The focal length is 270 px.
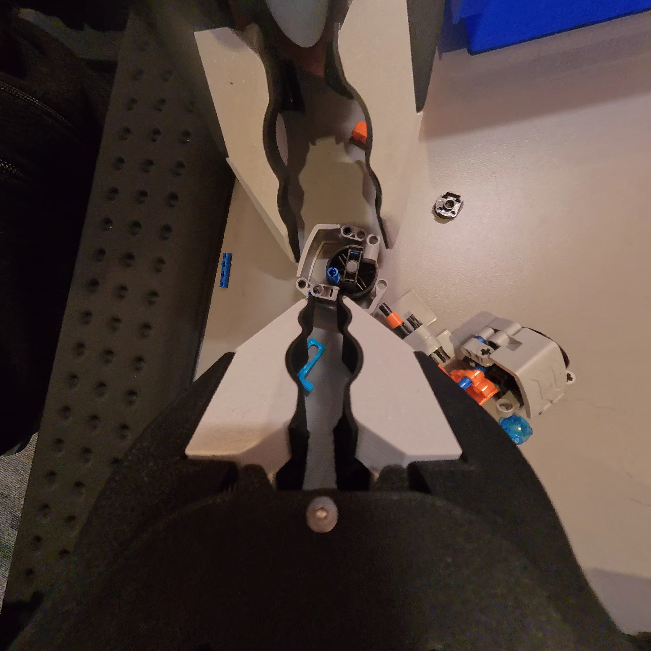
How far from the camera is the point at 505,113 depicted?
0.556ft

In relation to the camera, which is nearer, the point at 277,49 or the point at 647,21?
the point at 277,49

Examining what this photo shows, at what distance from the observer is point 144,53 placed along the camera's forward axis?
19.0 cm

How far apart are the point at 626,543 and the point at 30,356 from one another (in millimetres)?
373

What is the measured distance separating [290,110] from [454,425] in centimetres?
22.3

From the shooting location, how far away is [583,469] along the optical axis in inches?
5.94

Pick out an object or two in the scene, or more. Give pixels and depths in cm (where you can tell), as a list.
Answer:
- grey shell (310, 246): 16.1 cm
- blue bin (528, 21): 15.7 cm
- clear blue stud (516, 430)
- black wheel (366, 271): 15.4 cm
- loose blue pin (226, 269): 18.8 cm
- small grey beam (326, 290): 15.0 cm

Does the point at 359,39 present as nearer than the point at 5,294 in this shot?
Yes

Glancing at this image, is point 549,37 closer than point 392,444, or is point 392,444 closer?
point 392,444

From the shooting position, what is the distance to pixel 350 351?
0.10 m

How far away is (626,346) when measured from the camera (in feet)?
0.50

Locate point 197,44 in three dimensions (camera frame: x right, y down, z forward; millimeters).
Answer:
(-48, -106, 103)

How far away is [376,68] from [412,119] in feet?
0.07

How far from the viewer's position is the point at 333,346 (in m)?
0.18

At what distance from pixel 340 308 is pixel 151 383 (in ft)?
0.44

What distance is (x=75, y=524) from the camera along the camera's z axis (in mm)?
173

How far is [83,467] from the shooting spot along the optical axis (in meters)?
0.17

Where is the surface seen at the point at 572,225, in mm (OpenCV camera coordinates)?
(144, -59, 160)
